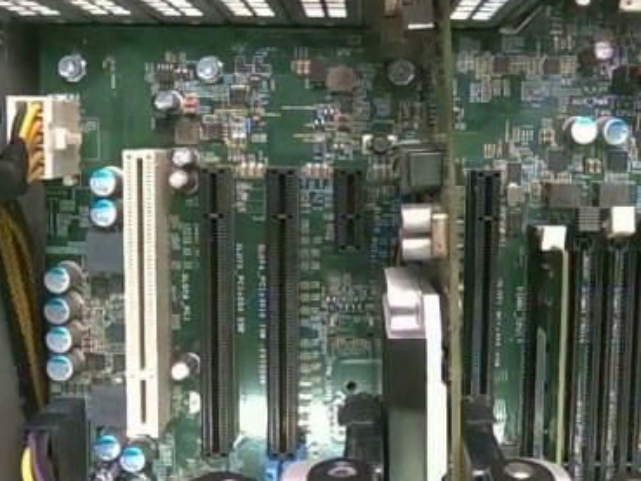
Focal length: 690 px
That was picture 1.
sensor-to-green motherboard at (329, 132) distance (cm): 21.1
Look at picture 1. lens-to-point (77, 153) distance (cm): 21.1
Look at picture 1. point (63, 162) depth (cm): 20.3
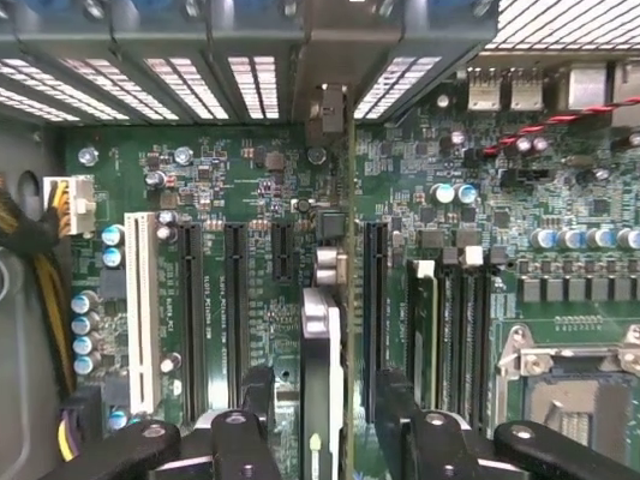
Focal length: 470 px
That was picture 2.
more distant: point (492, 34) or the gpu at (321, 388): gpu at (321, 388)
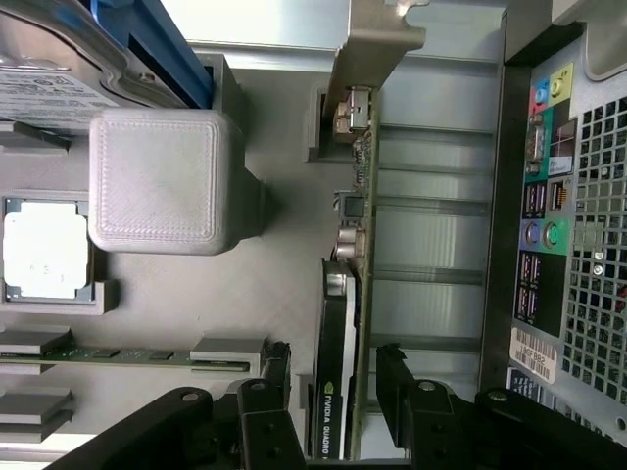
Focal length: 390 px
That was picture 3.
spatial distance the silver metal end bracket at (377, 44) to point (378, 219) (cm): 13.6
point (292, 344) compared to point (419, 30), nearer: point (419, 30)
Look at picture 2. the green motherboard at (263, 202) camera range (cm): 21.0
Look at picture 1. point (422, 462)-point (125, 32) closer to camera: point (422, 462)
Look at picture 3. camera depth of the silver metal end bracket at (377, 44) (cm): 9.6
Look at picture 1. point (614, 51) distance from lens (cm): 20.0
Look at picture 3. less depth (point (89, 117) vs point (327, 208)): point (89, 117)
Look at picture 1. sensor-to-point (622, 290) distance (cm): 20.8
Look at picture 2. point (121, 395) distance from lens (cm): 20.8
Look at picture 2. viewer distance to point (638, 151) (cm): 22.0
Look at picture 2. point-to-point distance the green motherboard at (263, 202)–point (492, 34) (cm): 12.7
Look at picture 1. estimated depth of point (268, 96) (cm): 21.1
